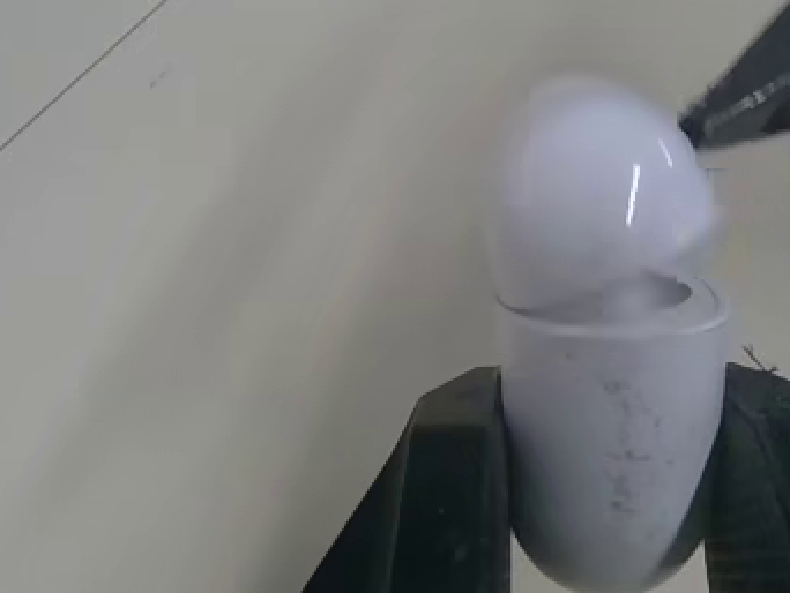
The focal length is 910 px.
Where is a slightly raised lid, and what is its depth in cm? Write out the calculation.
Pixel: (587, 188)
Edges: (493, 215), (693, 153)
Apparent size = √((693 − 493)² + (215 − 153)²) = 209 px
Real size ≈ 1.8 cm
Depth = focal length × real size ÷ apparent size = 910 × 1.8 ÷ 209 = 7.8 cm
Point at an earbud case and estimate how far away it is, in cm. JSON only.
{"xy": [604, 458], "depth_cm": 7.4}
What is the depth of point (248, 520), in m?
0.215
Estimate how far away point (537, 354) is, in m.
0.075
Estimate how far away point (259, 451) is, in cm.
22.8
